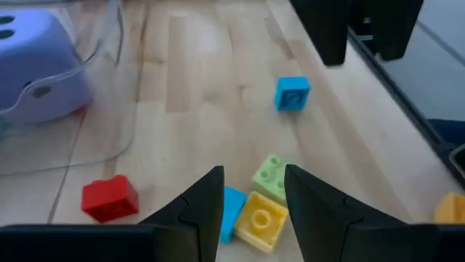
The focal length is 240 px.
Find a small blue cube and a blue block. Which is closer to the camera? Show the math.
Small blue cube: pixel (292, 92), depth ≈ 25.1 cm
Blue block: pixel (232, 211), depth ≈ 16.7 cm
Depths: 16.7 < 25.1
Closer: blue block
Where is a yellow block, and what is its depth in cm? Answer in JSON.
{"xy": [262, 220], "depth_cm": 17.5}
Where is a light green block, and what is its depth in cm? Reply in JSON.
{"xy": [271, 175], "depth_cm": 19.7}
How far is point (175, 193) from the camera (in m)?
0.21
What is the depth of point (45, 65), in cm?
21.1
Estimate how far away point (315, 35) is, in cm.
12.3
